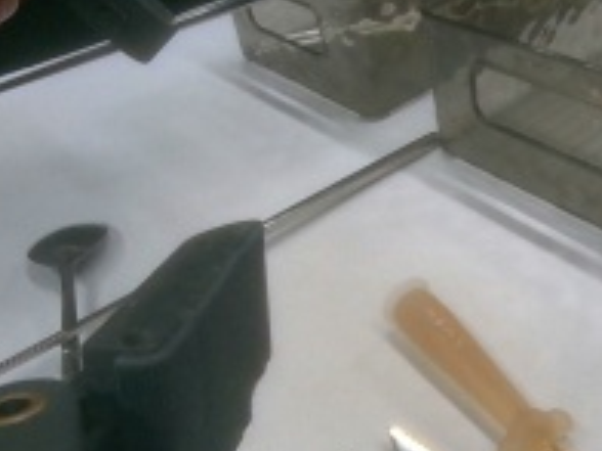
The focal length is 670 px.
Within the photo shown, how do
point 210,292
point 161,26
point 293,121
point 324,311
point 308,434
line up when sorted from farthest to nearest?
point 293,121
point 161,26
point 324,311
point 308,434
point 210,292

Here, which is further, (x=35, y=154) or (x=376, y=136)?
(x=35, y=154)

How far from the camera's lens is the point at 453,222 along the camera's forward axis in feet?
0.980

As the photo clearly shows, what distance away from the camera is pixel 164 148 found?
0.405m

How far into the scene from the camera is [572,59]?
238mm

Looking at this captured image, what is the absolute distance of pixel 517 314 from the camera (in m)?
0.247

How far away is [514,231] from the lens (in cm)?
28.4

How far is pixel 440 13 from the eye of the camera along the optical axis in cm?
31.1

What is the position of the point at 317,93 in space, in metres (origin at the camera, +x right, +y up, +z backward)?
(0.012, 0.082, -0.420)

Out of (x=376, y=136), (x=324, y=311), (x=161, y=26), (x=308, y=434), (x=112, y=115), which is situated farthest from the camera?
(x=112, y=115)

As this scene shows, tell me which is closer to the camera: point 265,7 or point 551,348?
point 551,348

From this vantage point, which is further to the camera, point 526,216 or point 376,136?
point 376,136

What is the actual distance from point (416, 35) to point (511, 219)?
13.3 centimetres

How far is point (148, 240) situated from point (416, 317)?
14.9 centimetres

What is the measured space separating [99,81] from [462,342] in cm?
35.8

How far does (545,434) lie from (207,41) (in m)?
0.407

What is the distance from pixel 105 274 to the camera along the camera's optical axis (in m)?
0.324

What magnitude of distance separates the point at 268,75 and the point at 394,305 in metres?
0.249

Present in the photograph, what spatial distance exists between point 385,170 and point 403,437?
16.0cm

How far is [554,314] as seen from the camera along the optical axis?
24.2 cm

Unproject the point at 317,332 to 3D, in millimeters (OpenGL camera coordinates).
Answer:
(8, -42, -265)

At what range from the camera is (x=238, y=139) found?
0.398 metres

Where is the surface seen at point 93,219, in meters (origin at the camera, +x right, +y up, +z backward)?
(-0.102, 0.003, -0.362)
